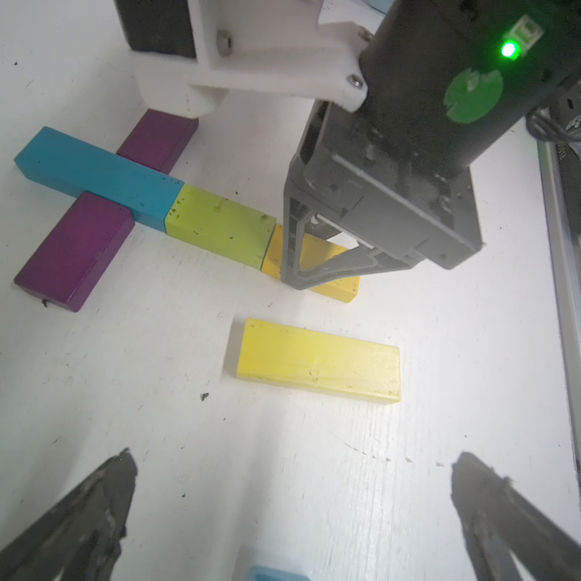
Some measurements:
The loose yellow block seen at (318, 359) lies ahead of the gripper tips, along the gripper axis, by 7.9 centimeters.
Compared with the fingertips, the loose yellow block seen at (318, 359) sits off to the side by 1.4 centimeters to the right.
